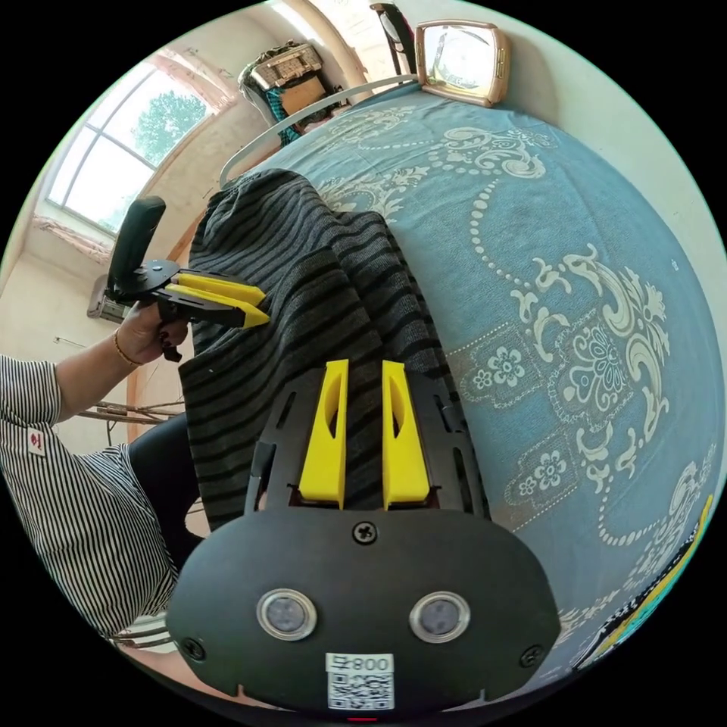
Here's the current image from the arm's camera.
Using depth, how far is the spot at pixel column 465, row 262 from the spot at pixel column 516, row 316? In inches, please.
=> ~3 inches
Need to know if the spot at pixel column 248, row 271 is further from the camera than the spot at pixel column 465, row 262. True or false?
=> true
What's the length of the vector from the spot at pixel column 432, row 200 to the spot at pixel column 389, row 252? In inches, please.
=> ~6 inches
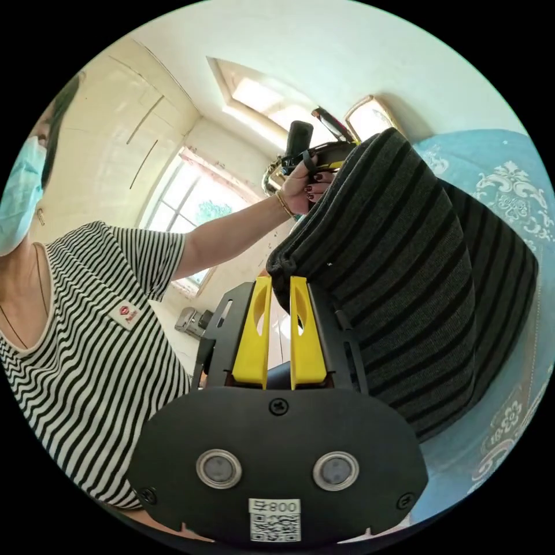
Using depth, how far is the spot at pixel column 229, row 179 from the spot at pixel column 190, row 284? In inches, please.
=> ~102 inches
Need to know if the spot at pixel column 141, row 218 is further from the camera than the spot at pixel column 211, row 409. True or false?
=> true
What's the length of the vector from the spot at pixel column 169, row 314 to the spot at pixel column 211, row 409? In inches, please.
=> ~175 inches
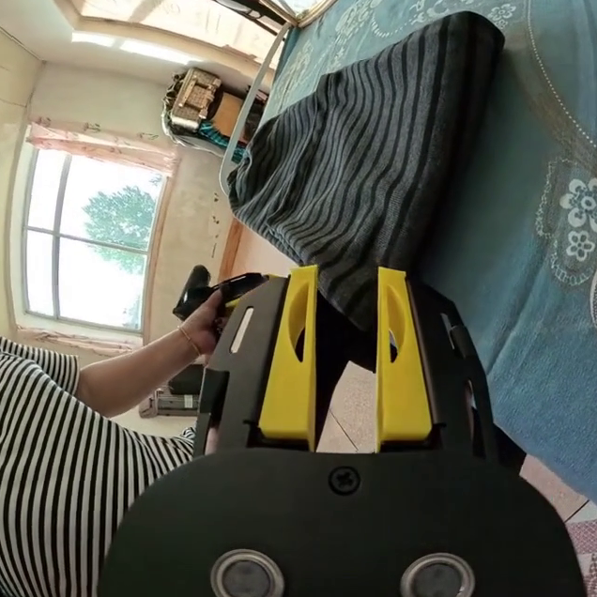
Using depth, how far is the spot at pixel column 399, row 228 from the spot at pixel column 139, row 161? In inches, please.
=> ~133 inches
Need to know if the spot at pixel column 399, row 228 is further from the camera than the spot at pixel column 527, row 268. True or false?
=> true
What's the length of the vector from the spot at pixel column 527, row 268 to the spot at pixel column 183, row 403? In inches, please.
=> ~165 inches
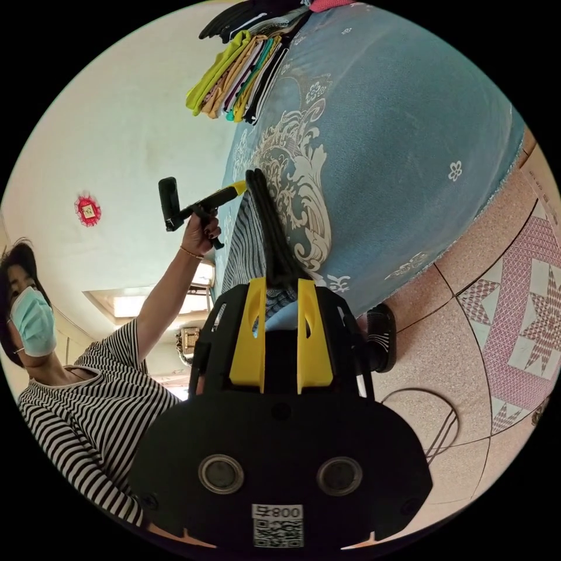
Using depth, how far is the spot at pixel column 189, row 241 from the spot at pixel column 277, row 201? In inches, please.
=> ~9 inches
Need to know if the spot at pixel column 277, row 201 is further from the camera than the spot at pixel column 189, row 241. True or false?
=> false
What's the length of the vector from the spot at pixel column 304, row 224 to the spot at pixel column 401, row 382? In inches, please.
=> ~31 inches
